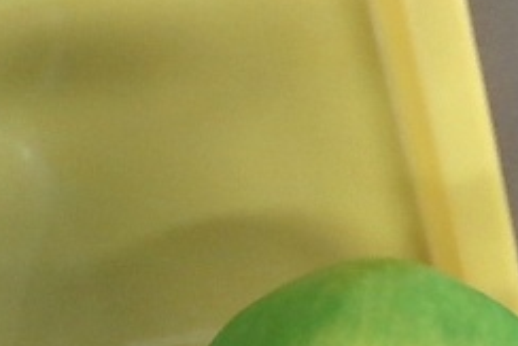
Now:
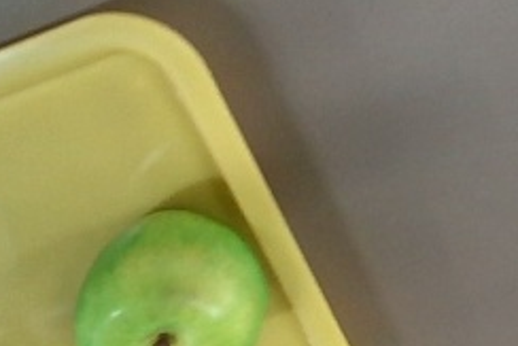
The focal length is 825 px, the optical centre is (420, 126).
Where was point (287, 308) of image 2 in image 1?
out of view
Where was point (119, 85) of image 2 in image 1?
out of view
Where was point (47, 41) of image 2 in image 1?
out of view
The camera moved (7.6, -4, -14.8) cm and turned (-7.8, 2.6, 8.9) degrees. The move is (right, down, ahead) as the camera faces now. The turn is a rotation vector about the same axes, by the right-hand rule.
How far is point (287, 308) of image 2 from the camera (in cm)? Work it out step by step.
Match in image 1: out of view, so can't triangulate
Depth ≈ 40.5 cm
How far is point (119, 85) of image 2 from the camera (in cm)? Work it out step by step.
Match in image 1: out of view, so can't triangulate
Depth ≈ 35.1 cm
